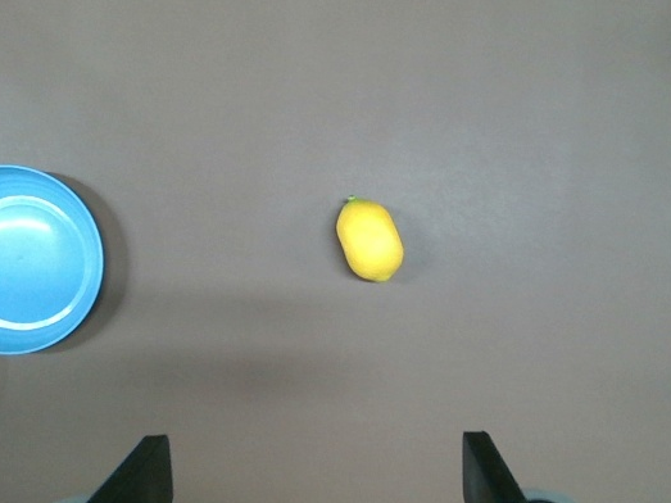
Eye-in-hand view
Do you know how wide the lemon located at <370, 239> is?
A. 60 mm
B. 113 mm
A
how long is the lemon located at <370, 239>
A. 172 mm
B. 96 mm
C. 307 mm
B
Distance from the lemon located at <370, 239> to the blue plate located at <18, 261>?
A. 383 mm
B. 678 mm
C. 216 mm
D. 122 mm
A
